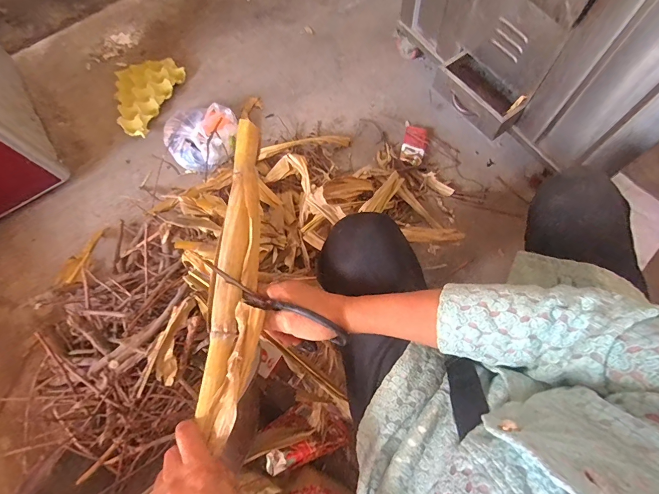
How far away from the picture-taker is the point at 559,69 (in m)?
0.687

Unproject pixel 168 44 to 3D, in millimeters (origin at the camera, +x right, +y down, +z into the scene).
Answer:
(-511, -647, 1145)

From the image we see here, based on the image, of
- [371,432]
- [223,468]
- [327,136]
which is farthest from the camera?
[327,136]

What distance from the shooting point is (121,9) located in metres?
1.220

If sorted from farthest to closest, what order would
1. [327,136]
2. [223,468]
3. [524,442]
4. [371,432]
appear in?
1. [327,136]
2. [371,432]
3. [223,468]
4. [524,442]

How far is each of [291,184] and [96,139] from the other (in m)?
0.584

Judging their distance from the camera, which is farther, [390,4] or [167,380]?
[390,4]

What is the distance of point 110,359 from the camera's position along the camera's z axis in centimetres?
67.0

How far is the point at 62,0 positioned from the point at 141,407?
4.131 ft

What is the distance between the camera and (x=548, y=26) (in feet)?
2.114

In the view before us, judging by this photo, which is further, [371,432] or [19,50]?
[19,50]

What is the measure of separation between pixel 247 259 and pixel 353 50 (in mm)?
1013

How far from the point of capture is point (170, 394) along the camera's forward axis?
0.660 m

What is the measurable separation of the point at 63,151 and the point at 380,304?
1.074 m

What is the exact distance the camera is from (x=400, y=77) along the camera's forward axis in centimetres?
108.5

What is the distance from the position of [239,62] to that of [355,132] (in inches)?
17.94

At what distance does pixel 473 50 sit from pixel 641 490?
36.15 inches

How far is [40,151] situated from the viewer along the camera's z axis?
92.4 centimetres

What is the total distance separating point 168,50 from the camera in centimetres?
113.5

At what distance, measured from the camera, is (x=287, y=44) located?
3.821 feet

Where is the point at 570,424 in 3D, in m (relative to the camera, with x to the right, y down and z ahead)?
(0.164, 0.120, 0.239)

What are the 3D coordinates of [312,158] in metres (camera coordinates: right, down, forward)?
(-0.045, -0.245, 0.985)
